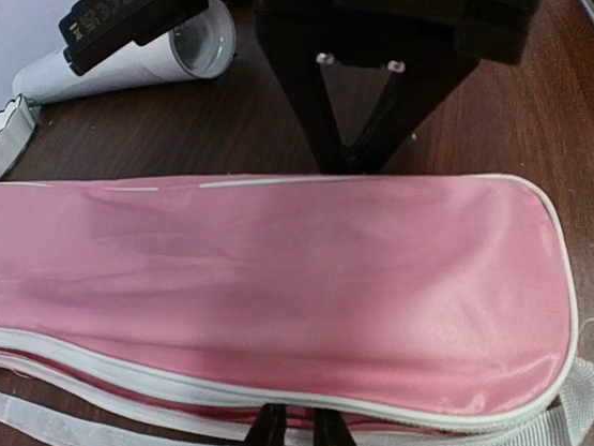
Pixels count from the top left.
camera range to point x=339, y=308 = 11 cm
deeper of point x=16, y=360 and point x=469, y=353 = point x=16, y=360
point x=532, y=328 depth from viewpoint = 9 cm
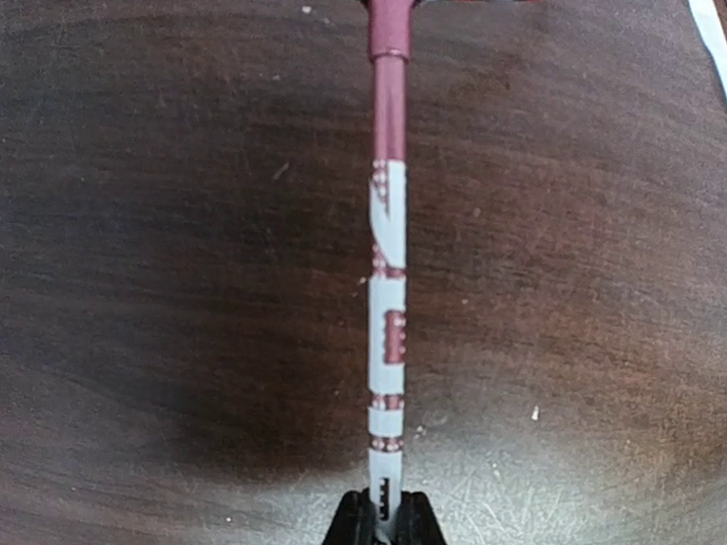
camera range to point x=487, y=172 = 13 cm
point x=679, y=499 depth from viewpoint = 14 cm
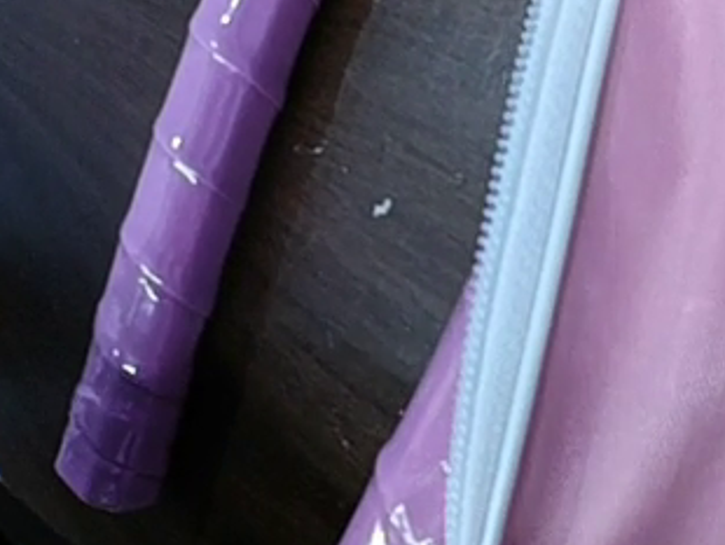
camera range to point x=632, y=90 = 10 cm
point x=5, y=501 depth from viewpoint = 14 cm
